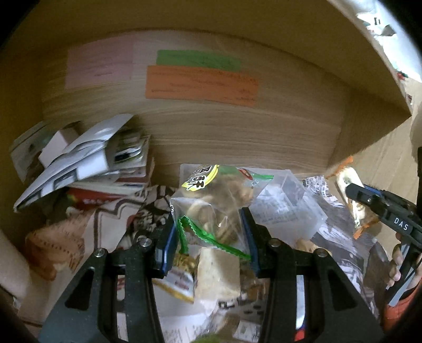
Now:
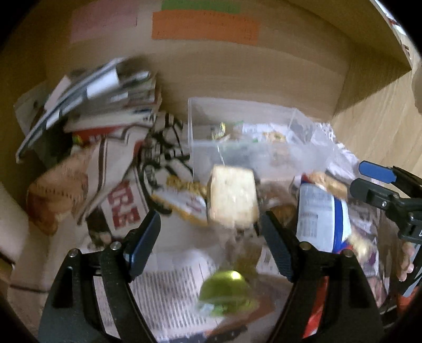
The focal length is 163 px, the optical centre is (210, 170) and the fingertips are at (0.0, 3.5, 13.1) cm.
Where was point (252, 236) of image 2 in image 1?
[233, 306]
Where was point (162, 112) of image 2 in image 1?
[154, 186]
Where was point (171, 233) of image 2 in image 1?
[161, 301]
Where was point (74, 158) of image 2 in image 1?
[70, 223]
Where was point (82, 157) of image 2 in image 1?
[77, 223]
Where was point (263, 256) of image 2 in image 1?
[240, 327]
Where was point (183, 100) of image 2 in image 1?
[176, 163]
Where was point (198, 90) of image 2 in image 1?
[191, 155]
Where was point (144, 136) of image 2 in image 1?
[136, 211]
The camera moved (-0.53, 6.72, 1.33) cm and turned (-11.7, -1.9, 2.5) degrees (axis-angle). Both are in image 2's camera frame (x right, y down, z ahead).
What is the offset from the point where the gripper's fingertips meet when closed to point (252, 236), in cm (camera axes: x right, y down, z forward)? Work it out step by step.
Match in image 1: (233, 306)
Lens distortion: too large to triangulate
Estimated depth ~ 18.4 cm
Right of the camera ~ 5.1 cm
Down from the camera ~ 8.1 cm
Offset = (right, down, depth) - fingertips = (5.1, 8.1, 18.4) - (0.0, 3.5, 13.1) = (5.1, 4.6, 5.3) cm
Between the fingers? no
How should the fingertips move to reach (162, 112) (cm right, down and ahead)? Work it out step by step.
Match in image 1: (154, 186)
Lens distortion: too large to triangulate
Estimated depth ~ 23.5 cm
Right of the camera ~ -7.4 cm
Down from the camera ~ -9.0 cm
Offset = (right, down, depth) - fingertips = (-7.4, -9.0, 23.5) - (0.0, 3.5, 13.1) = (-7.4, -12.5, 10.4) cm
Between the fingers? no
